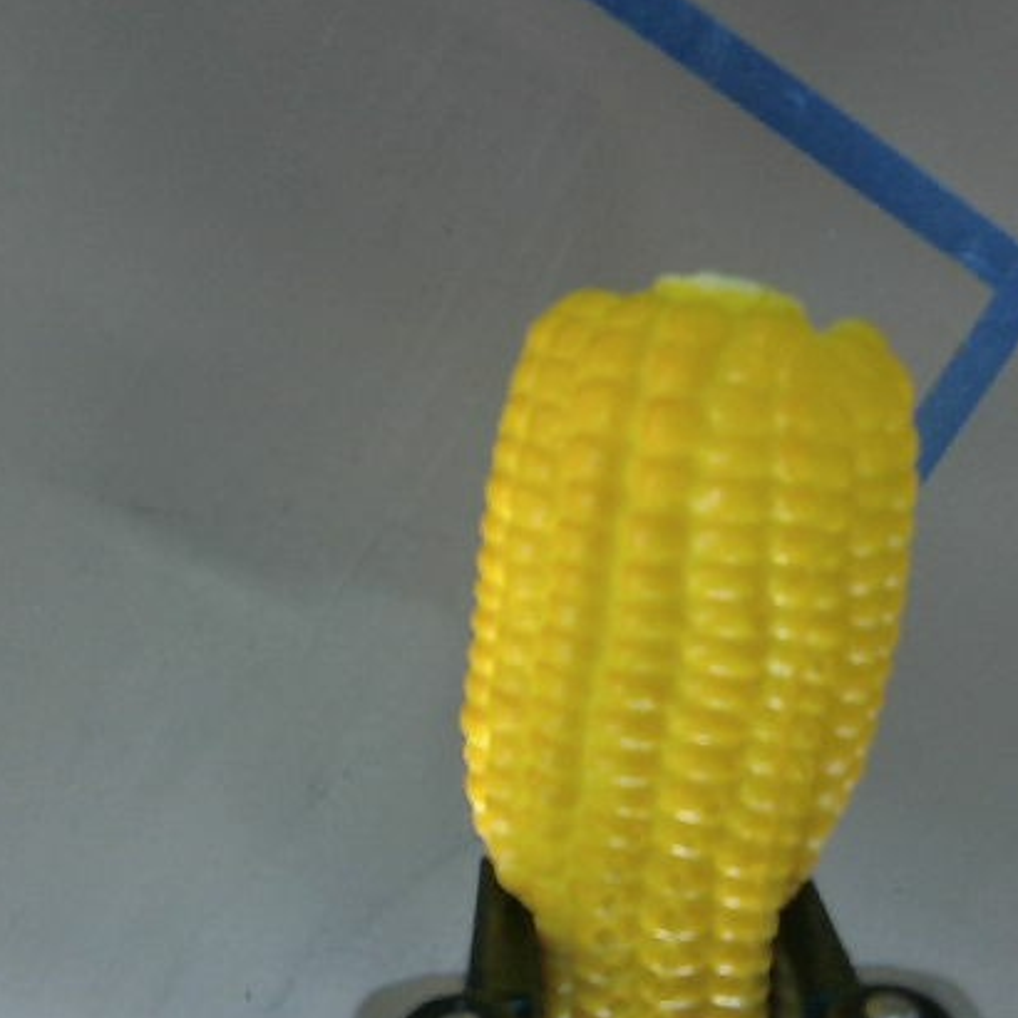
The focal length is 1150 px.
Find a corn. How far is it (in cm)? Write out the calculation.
Location: (703, 487)
Edge pixels: (471, 669), (875, 717)
Span in pixels = sqrt((875 - 471)**2 + (717 - 669)**2) = 407 px
Actual span ~ 4.8 cm
Depth = focal length * actual span / span in pixels = 1150 * 4.8 / 407 = 13.6 cm
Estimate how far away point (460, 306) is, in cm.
20.9
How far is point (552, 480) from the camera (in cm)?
13.0
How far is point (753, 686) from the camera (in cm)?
12.6
